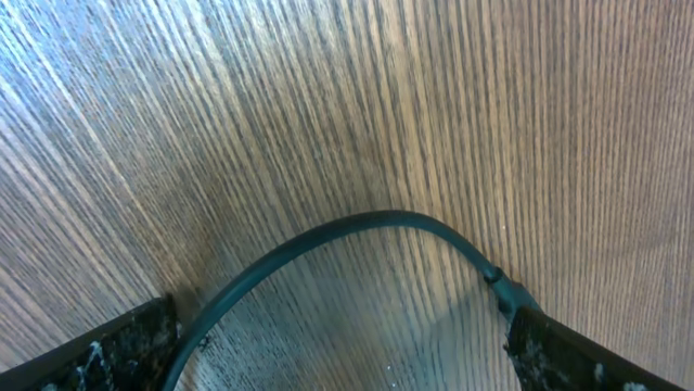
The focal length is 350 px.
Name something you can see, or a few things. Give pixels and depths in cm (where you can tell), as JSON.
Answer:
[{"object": "cable", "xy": [324, 230]}, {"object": "plug", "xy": [506, 293], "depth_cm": 11.9}]

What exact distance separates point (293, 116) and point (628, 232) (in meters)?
0.127

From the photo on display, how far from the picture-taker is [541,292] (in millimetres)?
129

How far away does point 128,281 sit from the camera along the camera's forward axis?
0.095 meters

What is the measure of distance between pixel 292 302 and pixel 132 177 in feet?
0.184

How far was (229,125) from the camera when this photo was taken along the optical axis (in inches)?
3.40

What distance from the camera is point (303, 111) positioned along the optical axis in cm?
8.9

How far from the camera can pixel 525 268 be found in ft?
0.403

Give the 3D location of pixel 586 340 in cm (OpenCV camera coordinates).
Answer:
(5.0, 3.0, 7.3)

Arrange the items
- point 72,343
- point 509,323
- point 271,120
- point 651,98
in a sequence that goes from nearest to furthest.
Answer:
1. point 72,343
2. point 271,120
3. point 651,98
4. point 509,323

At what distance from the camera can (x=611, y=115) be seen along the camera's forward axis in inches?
4.24

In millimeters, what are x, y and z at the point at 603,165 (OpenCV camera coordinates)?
(84, -10, 114)

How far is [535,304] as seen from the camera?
0.126 metres

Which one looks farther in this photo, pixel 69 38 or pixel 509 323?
pixel 509 323

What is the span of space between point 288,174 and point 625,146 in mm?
108

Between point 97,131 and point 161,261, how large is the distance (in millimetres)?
36

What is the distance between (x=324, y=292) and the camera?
0.358 ft

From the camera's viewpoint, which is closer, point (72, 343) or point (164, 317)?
point (72, 343)
